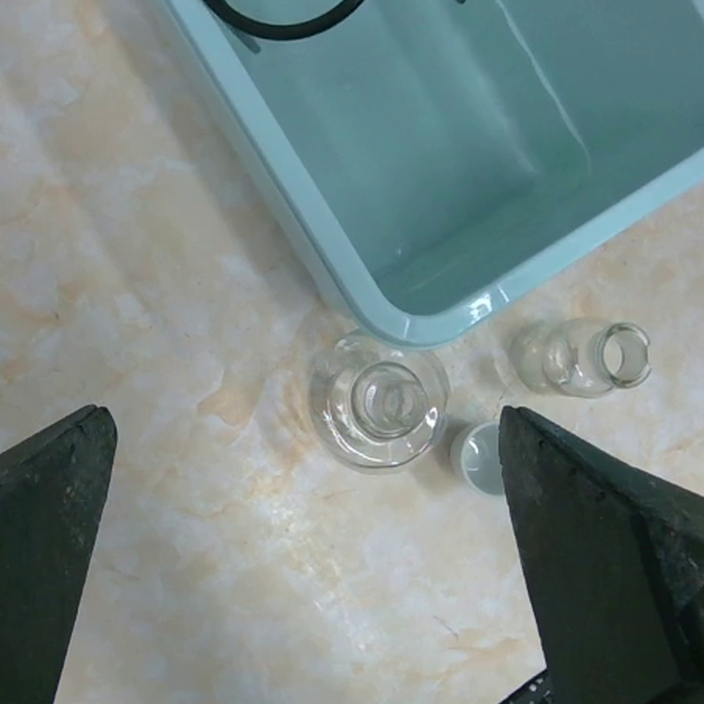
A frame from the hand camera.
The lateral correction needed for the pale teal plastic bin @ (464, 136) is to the right.
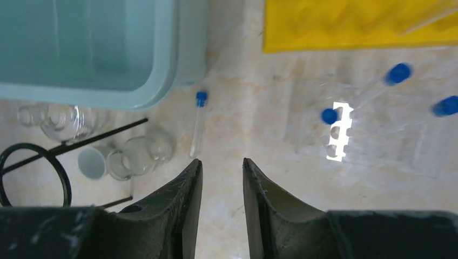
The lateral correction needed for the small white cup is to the left.
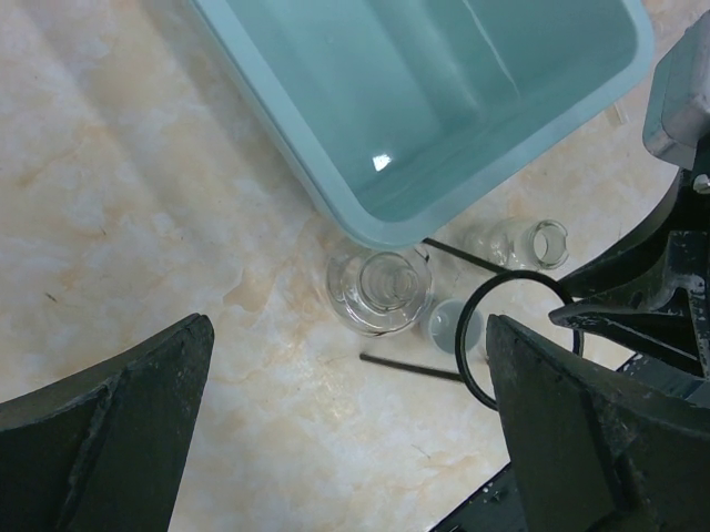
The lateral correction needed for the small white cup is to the right.
